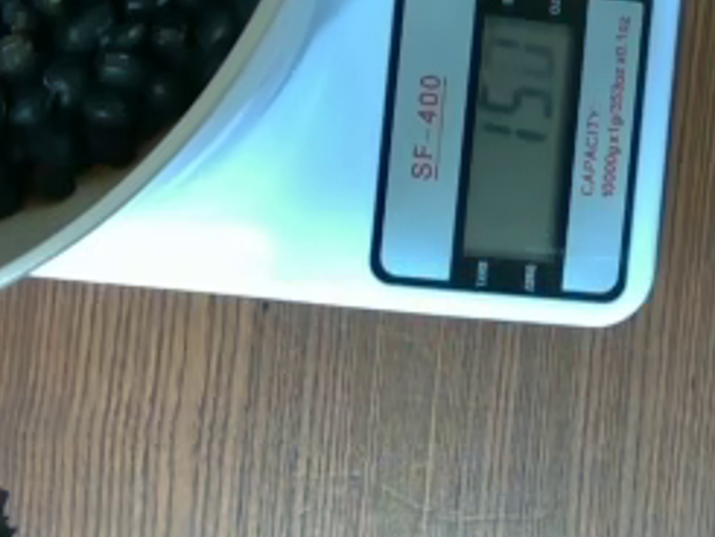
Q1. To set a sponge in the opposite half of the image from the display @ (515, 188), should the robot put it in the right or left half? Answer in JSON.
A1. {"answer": "left"}

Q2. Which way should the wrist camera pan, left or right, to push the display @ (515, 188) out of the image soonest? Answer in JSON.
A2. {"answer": "left"}

